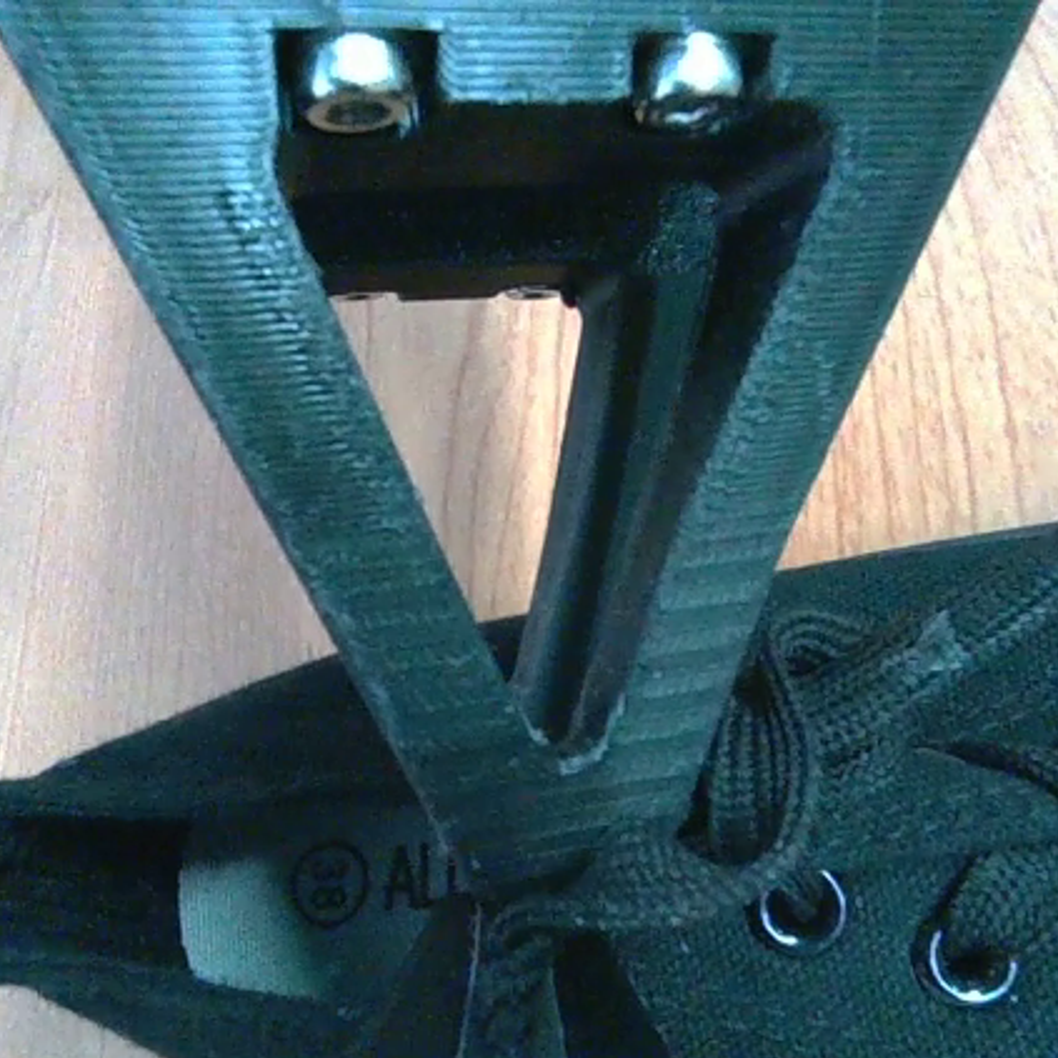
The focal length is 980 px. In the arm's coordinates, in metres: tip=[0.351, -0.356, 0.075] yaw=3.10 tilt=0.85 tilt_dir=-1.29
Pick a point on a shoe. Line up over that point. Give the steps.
Shoe: pixel (971, 931)
Going straight down, the gripper lands at: (515, 958)
Offset right in the image ≈ 0.042 m
Offset up in the image ≈ 0.003 m
Image right, in the arm's axes = (cos(yaw), sin(yaw)) = (cos(3.10), sin(3.10)) = (-0.999, 0.042)
Image up, in the arm's axes = (-sin(yaw), cos(yaw)) = (-0.042, -0.999)
Move = offset right * image right + offset up * image up = 0.042 * (-0.999, 0.042) + 0.003 * (-0.042, -0.999) = (-0.042, -0.001) m
Goal = tip + move = (0.351, -0.356) + (-0.042, -0.001) = (0.309, -0.357) m
Length of the move = sqrt((-0.042)^2 + (-0.001)^2) = 0.042 m
Lined up before the move (within 0.02 m)? 0.042 >= 0.02, so no
